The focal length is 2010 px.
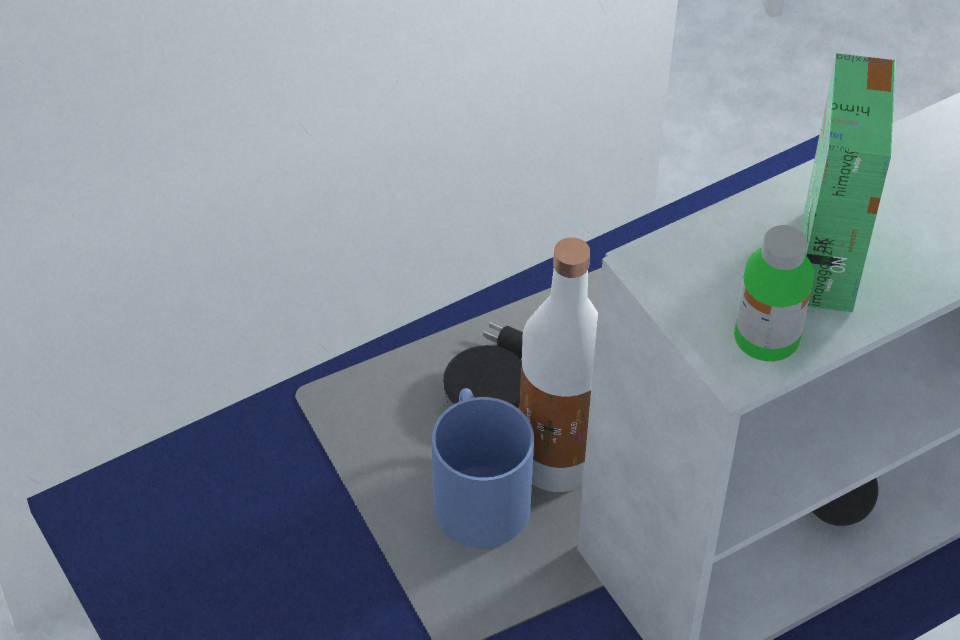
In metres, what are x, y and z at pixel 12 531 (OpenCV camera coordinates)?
(-0.559, 0.253, 2.399)

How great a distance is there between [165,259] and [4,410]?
0.25 metres

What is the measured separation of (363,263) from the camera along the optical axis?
7.879 ft

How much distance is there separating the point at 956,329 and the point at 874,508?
211 millimetres

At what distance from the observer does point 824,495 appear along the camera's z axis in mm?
1623

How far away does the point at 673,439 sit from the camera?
1536 millimetres

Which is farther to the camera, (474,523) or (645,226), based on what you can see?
(645,226)

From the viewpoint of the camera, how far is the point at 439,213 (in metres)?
2.41

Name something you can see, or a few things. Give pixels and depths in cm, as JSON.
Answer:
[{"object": "bottle", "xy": [560, 371], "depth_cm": 173.0}]

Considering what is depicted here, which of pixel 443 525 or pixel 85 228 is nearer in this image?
pixel 443 525

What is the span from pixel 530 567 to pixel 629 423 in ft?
0.90

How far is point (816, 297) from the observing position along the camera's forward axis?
1479mm

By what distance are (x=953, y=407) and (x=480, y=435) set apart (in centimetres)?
43.1

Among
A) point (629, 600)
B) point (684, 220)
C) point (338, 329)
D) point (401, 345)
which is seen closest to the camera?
point (684, 220)

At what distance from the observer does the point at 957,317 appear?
1.74 m

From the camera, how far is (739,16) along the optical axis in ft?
10.78

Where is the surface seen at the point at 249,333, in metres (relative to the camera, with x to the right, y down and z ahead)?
(-0.273, 0.016, 2.377)

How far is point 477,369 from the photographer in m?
1.92
